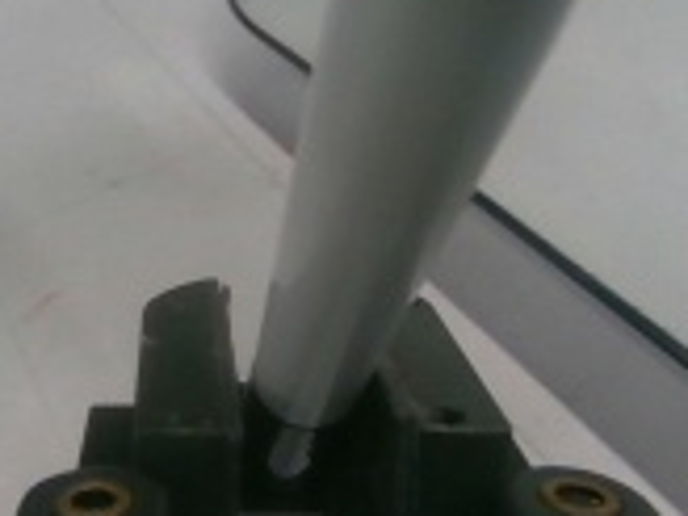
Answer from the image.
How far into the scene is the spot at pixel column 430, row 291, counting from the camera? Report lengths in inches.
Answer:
9.7
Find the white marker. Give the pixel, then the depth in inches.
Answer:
column 425, row 56, 1.9 inches
